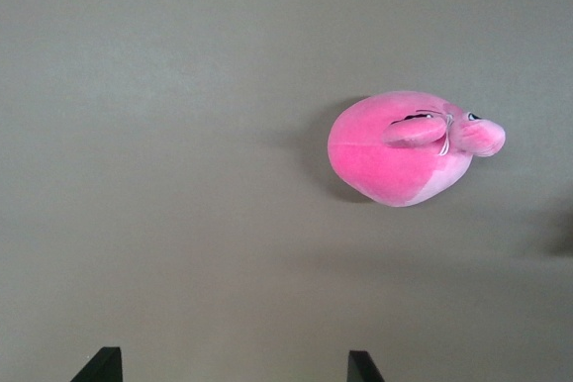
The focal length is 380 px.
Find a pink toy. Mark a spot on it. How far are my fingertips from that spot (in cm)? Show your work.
Where the fingertips would meet: pixel (235, 374), depth ≈ 16.4 cm
Pink toy: pixel (400, 145), depth ≈ 42.8 cm
Ahead = object depth − fingertip depth = 42.8 − 16.4 = 26.4 cm
Right of the fingertips ≈ 16.8 cm
Down from the fingertips ≈ -15.6 cm
Total distance = √(ahead² + right² + down²) = √(26.4² + 16.8² + (-15.6)²) = 35.0 cm
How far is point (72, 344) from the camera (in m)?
0.690
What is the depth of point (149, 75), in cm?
56.6
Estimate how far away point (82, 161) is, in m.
0.606
